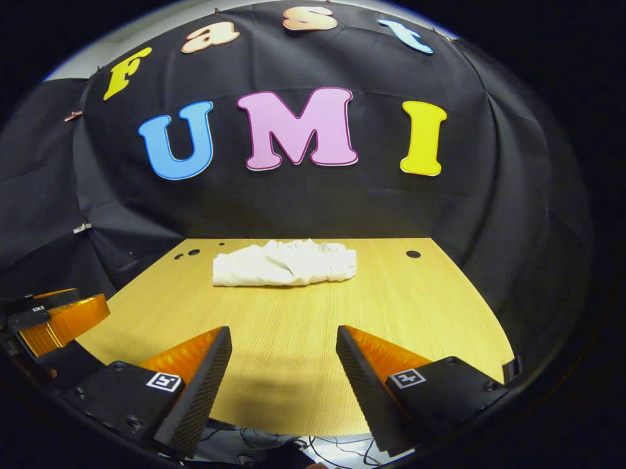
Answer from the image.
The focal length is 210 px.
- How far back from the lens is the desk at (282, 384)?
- 27.7 cm
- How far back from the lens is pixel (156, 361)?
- 6.6 cm
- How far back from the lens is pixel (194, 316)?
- 43.1 cm
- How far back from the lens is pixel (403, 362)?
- 8.3 cm
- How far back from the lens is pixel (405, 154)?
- 60.9 cm
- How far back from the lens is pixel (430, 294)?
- 50.8 cm
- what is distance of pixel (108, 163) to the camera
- 53.4 cm
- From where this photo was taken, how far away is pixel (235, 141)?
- 57.6 cm
